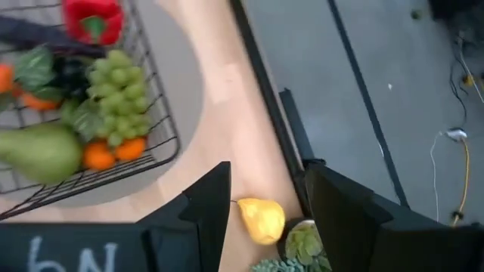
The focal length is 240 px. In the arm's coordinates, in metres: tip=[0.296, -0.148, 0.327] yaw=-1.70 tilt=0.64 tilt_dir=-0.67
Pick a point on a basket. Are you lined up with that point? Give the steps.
Basket: at (13, 117)
Going straight down, the gripper lands at: (177, 178)
Offset right in the image ≈ -0.235 m
Offset up in the image ≈ 0.085 m
Image right, in the arm's axes = (cos(yaw), sin(yaw)) = (cos(-1.70), sin(-1.70)) = (-0.129, -0.992)
Image up, in the arm's axes = (-sin(yaw), cos(yaw)) = (0.992, -0.129)
Move = offset right × image right + offset up × image up = -0.235 × (-0.129, -0.992) + 0.085 × (0.992, -0.129) = (0.115, 0.222) m
Goal = tip + move = (0.296, -0.148) + (0.115, 0.222) = (0.411, 0.074) m
Distance to move = √(0.115² + 0.222²) = 0.250 m
Lined up (within 0.02 m)? 0.250 ≥ 0.02, so no
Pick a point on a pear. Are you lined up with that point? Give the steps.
Pear: at (262, 211)
Going straight down, the gripper lands at: (177, 178)
Offset right in the image ≈ 0.147 m
Offset up in the image ≈ -0.057 m
Image right, in the arm's axes = (cos(yaw), sin(yaw)) = (cos(-1.70), sin(-1.70)) = (-0.129, -0.992)
Image up, in the arm's axes = (-sin(yaw), cos(yaw)) = (0.992, -0.129)
Move = offset right × image right + offset up × image up = 0.147 × (-0.129, -0.992) + (-0.057) × (0.992, -0.129) = (-0.076, -0.138) m
Goal = tip + move = (0.296, -0.148) + (-0.076, -0.138) = (0.220, -0.286) m
Distance to move = √((-0.076)² + (-0.138)²) = 0.158 m
Lined up (within 0.02 m)? 0.158 ≥ 0.02, so no
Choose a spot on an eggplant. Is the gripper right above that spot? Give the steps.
Eggplant: at (26, 34)
Going straight down, the gripper lands at: (177, 178)
Offset right in the image ≈ -0.212 m
Offset up in the image ≈ 0.186 m
Image right, in the arm's axes = (cos(yaw), sin(yaw)) = (cos(-1.70), sin(-1.70)) = (-0.129, -0.992)
Image up, in the arm's axes = (-sin(yaw), cos(yaw)) = (0.992, -0.129)
Move = offset right × image right + offset up × image up = -0.212 × (-0.129, -0.992) + 0.186 × (0.992, -0.129) = (0.212, 0.186) m
Goal = tip + move = (0.296, -0.148) + (0.212, 0.186) = (0.508, 0.038) m
Distance to move = √(0.212² + 0.186²) = 0.282 m
Lined up (within 0.02 m)? 0.282 ≥ 0.02, so no
